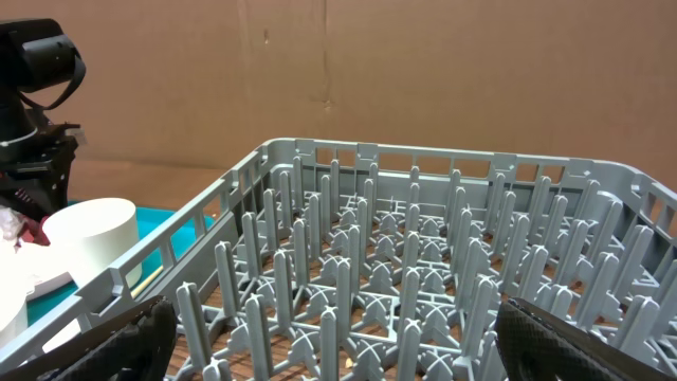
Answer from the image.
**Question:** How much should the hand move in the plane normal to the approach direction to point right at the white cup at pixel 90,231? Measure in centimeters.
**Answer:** left: 23.3 cm, down: 9.9 cm

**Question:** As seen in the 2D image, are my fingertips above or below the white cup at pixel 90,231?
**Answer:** below

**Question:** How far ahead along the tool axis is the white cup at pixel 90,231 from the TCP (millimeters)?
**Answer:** 203 mm

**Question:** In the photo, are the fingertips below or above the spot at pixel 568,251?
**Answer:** below

